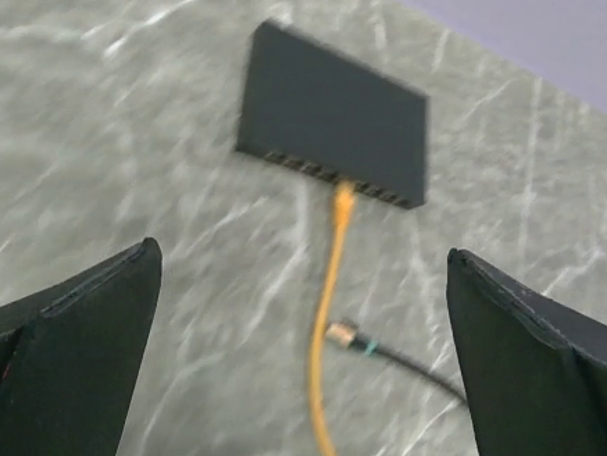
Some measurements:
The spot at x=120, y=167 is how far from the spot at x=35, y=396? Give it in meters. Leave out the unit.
0.257

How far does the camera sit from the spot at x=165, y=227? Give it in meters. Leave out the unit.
0.338

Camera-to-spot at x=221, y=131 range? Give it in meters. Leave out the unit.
0.373

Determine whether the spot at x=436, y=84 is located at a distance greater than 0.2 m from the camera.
Yes

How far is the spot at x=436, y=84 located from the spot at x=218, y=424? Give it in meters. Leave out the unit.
0.356

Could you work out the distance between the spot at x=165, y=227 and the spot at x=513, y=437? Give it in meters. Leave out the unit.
0.271

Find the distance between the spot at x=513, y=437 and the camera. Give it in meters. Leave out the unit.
0.100

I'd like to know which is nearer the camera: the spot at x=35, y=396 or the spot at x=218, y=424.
spot at x=35, y=396

